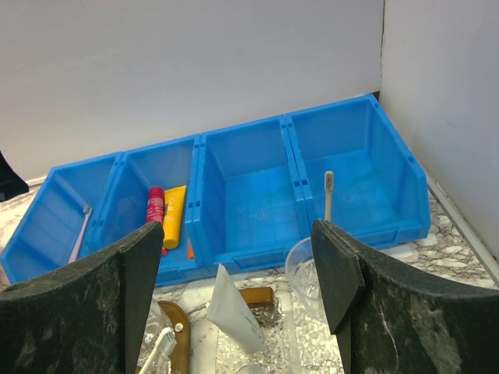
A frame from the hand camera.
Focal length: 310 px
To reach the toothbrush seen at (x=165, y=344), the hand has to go left.
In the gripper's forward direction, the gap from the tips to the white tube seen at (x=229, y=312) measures eleven millimetres.
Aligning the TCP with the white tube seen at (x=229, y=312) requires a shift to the left.
